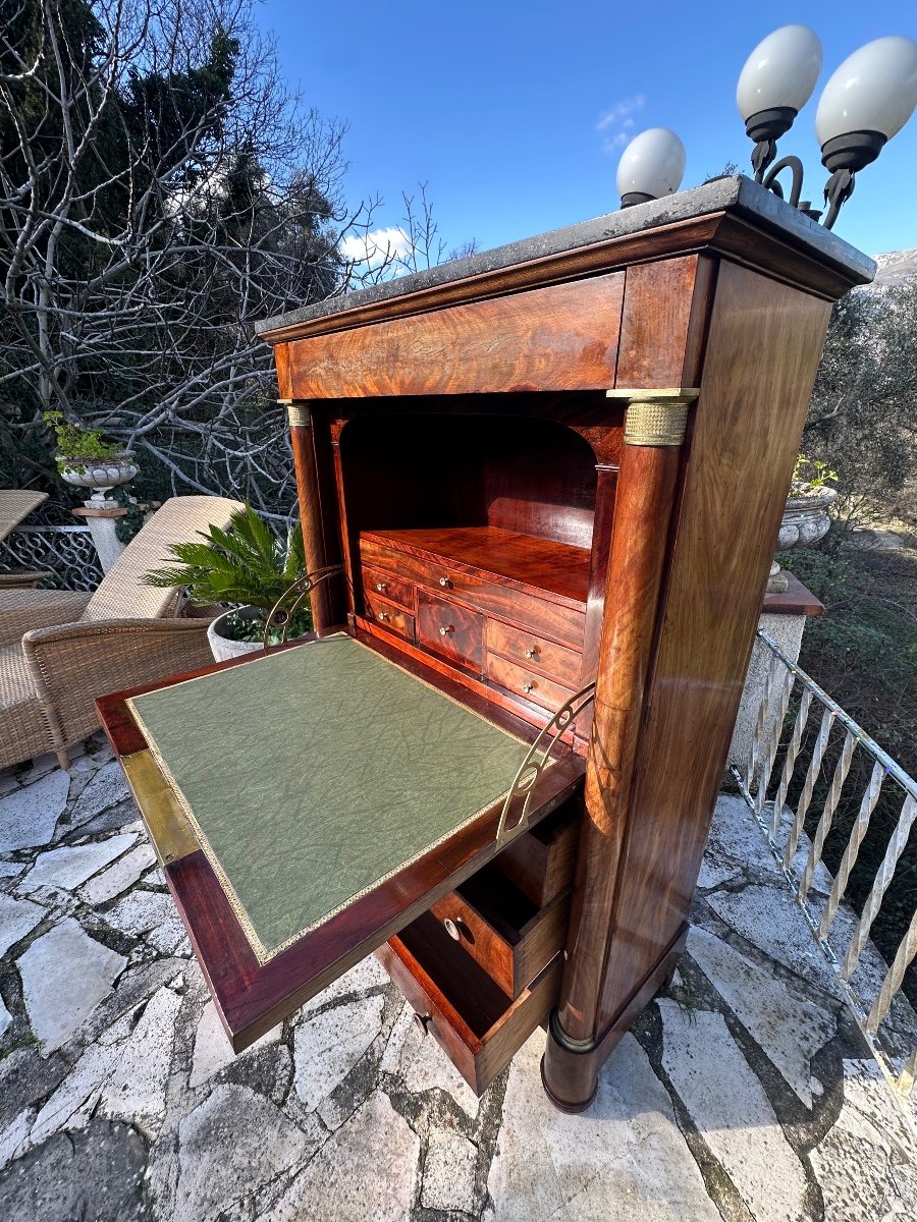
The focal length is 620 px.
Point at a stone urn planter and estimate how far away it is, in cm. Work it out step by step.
Position in the image: (801, 526)
Edge pixels: (768, 593), (823, 485)
Size in pixels = √((823 - 768)² + (593 - 485)²) = 121 px
True size ≈ 41.9 cm
Distance = focal length · true size / size in pixels = 620 · 41.9 / 121 = 214.7 cm
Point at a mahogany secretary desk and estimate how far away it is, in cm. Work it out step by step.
Position in the image: (540, 595)
Edge pixels: (445, 1050), (643, 207)
Size in pixels = √((643 - 445)² + (1050 - 207)²) = 866 px
True size ≈ 147.6 cm
Distance = focal length · true size / size in pixels = 620 · 147.6 / 866 = 105.7 cm
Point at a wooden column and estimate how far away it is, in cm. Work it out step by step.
Position in the image: (616, 726)
Edge pixels: (568, 1107), (660, 393)
Size in pixels = √((660 - 568)² + (1107 - 393)²) = 720 px
True size ≈ 108.4 cm
Distance = focal length · true size / size in pixels = 620 · 108.4 / 720 = 93.3 cm
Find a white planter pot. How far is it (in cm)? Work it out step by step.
Position in the image: (99, 475)
Edge pixels: (61, 478), (139, 469)
Size in pixels = √((139 - 61)² + (478 - 469)²) = 79 px
True size ≈ 40.9 cm
Distance = focal length · true size / size in pixels = 620 · 40.9 / 79 = 321.0 cm
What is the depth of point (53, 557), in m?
3.798
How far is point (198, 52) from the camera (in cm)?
375.1
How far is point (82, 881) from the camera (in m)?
1.856
